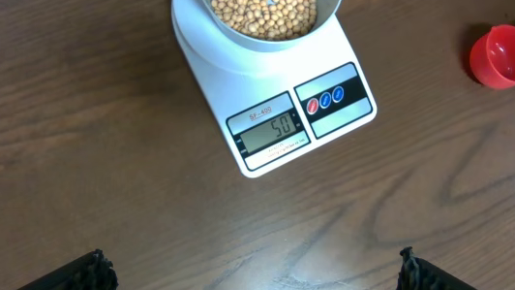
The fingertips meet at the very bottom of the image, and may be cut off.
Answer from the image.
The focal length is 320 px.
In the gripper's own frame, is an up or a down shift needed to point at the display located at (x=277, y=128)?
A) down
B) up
A
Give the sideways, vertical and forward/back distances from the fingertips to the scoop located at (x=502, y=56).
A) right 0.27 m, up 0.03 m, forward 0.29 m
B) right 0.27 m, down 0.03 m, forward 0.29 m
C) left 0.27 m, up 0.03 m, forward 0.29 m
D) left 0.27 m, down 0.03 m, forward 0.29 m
A
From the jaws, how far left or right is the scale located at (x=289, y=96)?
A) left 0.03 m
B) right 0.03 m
B
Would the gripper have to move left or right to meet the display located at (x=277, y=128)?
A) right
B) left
A
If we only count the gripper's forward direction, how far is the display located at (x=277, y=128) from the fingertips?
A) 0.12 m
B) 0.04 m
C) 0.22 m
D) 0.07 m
C
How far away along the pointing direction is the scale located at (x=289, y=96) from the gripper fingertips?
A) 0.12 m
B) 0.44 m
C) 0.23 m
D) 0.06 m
C
